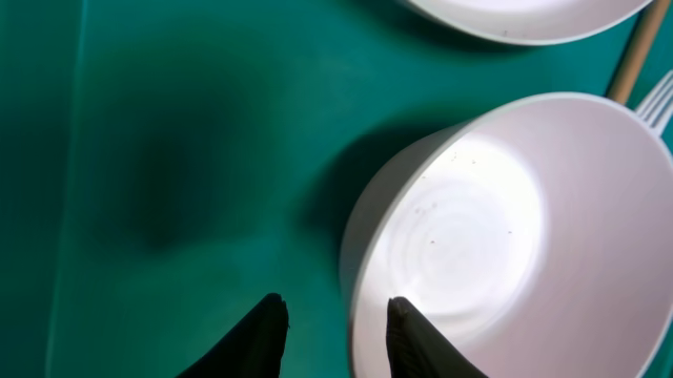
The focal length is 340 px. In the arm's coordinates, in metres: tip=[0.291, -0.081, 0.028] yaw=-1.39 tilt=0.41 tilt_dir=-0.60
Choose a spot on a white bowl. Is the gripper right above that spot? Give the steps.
White bowl: pixel (510, 222)
Going straight down, the gripper lands at: (308, 265)
Error right in the picture ~ 0.089 m
Error up in the picture ~ 0.012 m
Picture right, in the arm's axes = (cos(yaw), sin(yaw)) = (cos(-1.39), sin(-1.39)) = (0.180, -0.984)
Picture up, in the arm's axes = (-sin(yaw), cos(yaw)) = (0.984, 0.180)
Move = error right * picture right + error up * picture up = 0.089 * (0.180, -0.984) + 0.012 * (0.984, 0.180) = (0.028, -0.085) m
Goal = tip + move = (0.291, -0.081) + (0.028, -0.085) = (0.319, -0.166) m
Length of the move = sqrt(0.028**2 + (-0.085)**2) = 0.089 m
Lined up (within 0.02 m)? 0.089 >= 0.02, so no
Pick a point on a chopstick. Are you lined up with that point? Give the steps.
Chopstick: pixel (648, 26)
Going straight down, the gripper lands at: (308, 265)
Error right in the picture ~ 0.150 m
Error up in the picture ~ 0.096 m
Picture right, in the arm's axes = (cos(yaw), sin(yaw)) = (cos(-1.39), sin(-1.39)) = (0.180, -0.984)
Picture up, in the arm's axes = (-sin(yaw), cos(yaw)) = (0.984, 0.180)
Move = error right * picture right + error up * picture up = 0.150 * (0.180, -0.984) + 0.096 * (0.984, 0.180) = (0.121, -0.130) m
Goal = tip + move = (0.291, -0.081) + (0.121, -0.130) = (0.412, -0.211) m
Length of the move = sqrt(0.121**2 + (-0.130)**2) = 0.178 m
Lined up (within 0.02 m)? 0.178 >= 0.02, so no
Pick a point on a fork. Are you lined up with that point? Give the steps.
Fork: pixel (655, 108)
Going straight down, the gripper lands at: (308, 265)
Error right in the picture ~ 0.160 m
Error up in the picture ~ 0.061 m
Picture right, in the arm's axes = (cos(yaw), sin(yaw)) = (cos(-1.39), sin(-1.39)) = (0.180, -0.984)
Picture up, in the arm's axes = (-sin(yaw), cos(yaw)) = (0.984, 0.180)
Move = error right * picture right + error up * picture up = 0.160 * (0.180, -0.984) + 0.061 * (0.984, 0.180) = (0.089, -0.146) m
Goal = tip + move = (0.291, -0.081) + (0.089, -0.146) = (0.380, -0.227) m
Length of the move = sqrt(0.089**2 + (-0.146)**2) = 0.171 m
Lined up (within 0.02 m)? 0.171 >= 0.02, so no
